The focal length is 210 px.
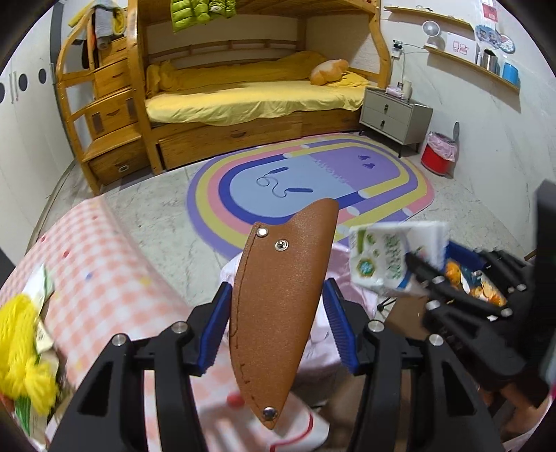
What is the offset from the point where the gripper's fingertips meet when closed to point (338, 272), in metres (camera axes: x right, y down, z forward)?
(0.129, 0.044, 0.301)

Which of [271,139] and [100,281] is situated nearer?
[100,281]

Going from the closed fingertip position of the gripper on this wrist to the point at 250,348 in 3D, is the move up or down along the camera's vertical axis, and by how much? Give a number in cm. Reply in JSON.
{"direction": "down", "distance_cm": 2.2}

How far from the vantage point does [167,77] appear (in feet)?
4.18

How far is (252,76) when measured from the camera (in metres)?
1.67

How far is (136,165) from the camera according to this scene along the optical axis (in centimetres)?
108.5

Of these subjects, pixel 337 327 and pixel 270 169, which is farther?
pixel 270 169

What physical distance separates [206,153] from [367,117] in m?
1.23

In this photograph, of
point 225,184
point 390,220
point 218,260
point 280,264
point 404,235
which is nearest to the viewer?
point 280,264

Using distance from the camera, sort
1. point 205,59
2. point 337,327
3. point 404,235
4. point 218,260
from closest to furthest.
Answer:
point 337,327 → point 404,235 → point 218,260 → point 205,59

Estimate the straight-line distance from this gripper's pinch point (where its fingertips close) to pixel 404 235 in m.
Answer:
0.12

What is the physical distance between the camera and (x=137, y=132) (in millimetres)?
942

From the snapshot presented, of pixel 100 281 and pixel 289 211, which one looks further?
pixel 289 211

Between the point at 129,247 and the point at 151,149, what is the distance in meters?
1.00

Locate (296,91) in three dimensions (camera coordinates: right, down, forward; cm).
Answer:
(13.4, -99.1, 124.3)

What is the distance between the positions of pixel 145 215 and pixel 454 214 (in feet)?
5.50

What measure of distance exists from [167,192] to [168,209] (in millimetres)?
138

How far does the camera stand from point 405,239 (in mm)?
168

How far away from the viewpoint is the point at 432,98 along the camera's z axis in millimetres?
1099

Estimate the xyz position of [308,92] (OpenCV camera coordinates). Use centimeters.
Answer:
(21.4, -100.3, 125.5)

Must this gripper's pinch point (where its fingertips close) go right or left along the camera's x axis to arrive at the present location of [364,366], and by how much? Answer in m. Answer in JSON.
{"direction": "right", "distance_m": 0.030}

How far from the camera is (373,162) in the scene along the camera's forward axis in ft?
4.03

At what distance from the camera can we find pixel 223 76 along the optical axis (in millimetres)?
1600

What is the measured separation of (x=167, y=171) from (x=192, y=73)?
4.314 ft

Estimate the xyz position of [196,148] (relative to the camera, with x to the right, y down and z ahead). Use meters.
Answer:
(-0.472, -0.504, 1.109)

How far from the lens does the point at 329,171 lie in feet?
3.65

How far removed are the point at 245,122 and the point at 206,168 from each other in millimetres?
364
